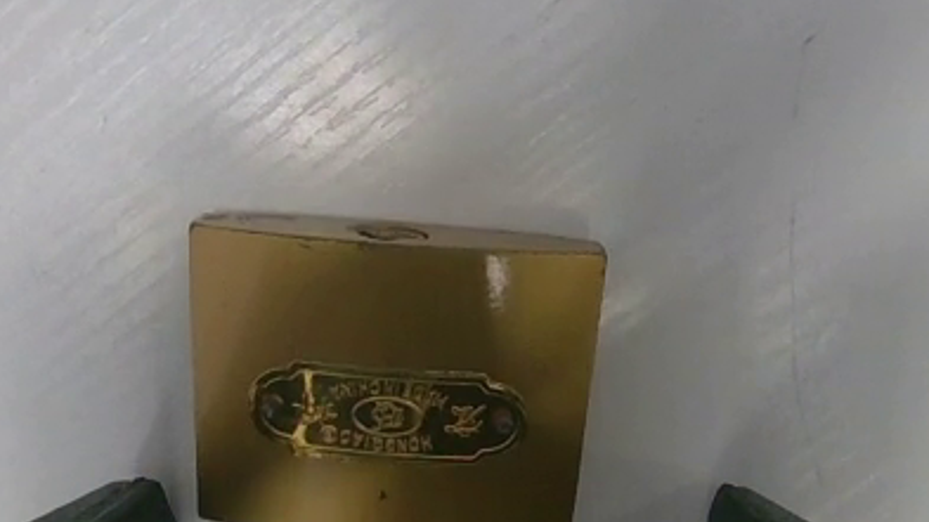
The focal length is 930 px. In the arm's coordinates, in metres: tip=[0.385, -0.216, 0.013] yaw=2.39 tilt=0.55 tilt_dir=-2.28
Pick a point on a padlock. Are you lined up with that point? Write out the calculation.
Padlock: at (393, 369)
Going straight down, the gripper lands at: (435, 496)
Error right in the image ≈ -0.005 m
Error up in the image ≈ 0.027 m
Image right, in the arm's axes = (cos(yaw), sin(yaw)) = (cos(2.39), sin(2.39)) = (-0.731, 0.683)
Image up, in the arm's axes = (-sin(yaw), cos(yaw)) = (-0.683, -0.731)
Move = error right × image right + error up × image up = -0.005 × (-0.731, 0.683) + 0.027 × (-0.683, -0.731) = (-0.015, -0.023) m
New position = tip + move = (0.385, -0.216) + (-0.015, -0.023) = (0.370, -0.239) m
Distance to move = √((-0.015)² + (-0.023)²) = 0.027 m
Lined up (within 0.02 m)? 0.027 ≥ 0.02, so no
